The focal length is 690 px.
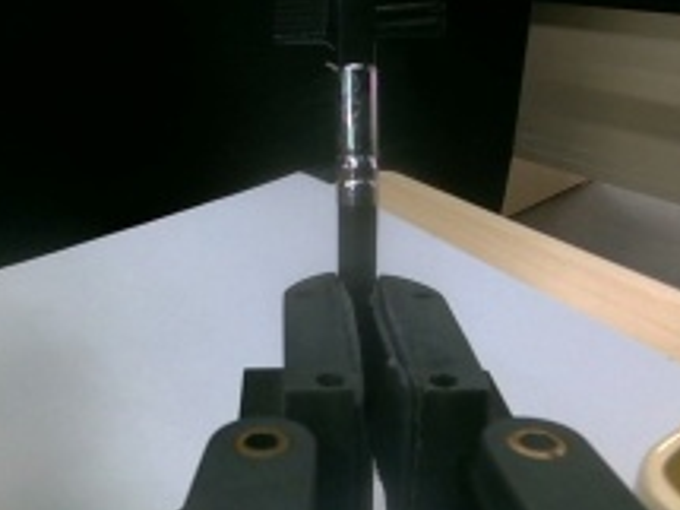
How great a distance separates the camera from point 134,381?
39.9 centimetres

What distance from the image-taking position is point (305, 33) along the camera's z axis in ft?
0.31

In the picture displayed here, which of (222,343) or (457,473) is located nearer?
(457,473)

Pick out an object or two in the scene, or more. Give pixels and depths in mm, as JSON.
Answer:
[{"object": "slim black makeup brush", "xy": [355, 210], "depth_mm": 89}]

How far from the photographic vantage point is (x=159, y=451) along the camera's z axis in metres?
0.35

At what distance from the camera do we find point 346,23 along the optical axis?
0.285ft

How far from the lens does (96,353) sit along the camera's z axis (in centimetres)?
42.8

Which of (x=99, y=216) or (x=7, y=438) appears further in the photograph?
(x=99, y=216)

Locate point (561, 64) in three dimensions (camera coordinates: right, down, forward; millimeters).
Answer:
(504, -433, 1630)

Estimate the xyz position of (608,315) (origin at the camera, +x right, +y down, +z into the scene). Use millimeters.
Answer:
(178, 41, 466)

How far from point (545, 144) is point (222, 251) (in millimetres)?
1366

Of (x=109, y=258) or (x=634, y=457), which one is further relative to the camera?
(x=109, y=258)

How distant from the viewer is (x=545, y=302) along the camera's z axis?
45.2 centimetres

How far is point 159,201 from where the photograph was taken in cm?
95.1

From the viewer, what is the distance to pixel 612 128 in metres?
1.59

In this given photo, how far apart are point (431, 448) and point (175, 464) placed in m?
0.29

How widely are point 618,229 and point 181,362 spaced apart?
5.491 feet

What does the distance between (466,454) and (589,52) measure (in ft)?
5.42
